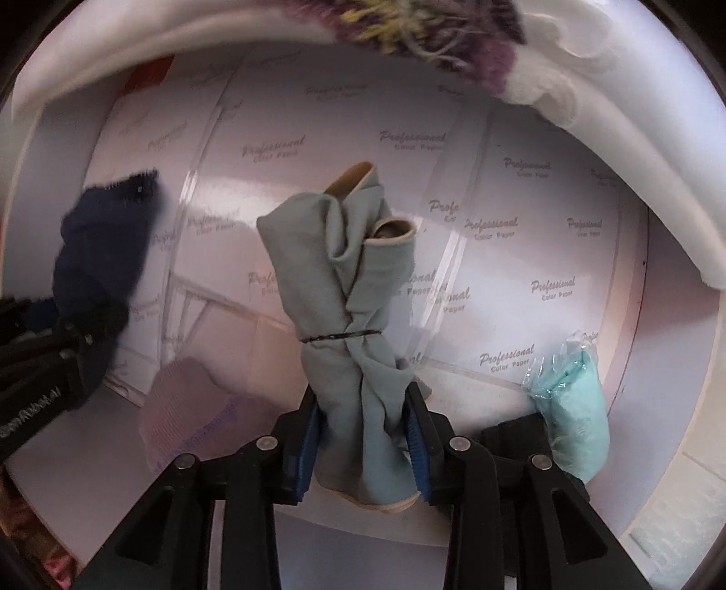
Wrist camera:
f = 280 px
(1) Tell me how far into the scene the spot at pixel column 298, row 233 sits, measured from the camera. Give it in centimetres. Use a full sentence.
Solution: The distance between the lens and the spot at pixel column 298, row 233 is 8.6 centimetres.
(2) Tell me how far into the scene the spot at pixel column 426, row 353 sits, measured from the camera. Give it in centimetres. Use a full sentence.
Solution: The distance between the lens and the spot at pixel column 426, row 353 is 13.6 centimetres.
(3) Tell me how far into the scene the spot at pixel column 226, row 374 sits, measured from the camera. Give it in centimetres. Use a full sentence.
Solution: The distance between the lens and the spot at pixel column 226, row 374 is 14.2 centimetres.
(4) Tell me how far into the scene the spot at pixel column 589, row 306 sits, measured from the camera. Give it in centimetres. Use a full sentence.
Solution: The distance between the lens and the spot at pixel column 589, row 306 is 12.9 centimetres.
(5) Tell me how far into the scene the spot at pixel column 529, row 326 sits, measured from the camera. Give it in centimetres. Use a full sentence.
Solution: The distance between the lens and the spot at pixel column 529, row 326 is 13.2 centimetres.
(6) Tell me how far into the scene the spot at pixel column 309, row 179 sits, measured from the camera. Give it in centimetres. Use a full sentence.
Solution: The distance between the lens and the spot at pixel column 309, row 179 is 12.4 centimetres.
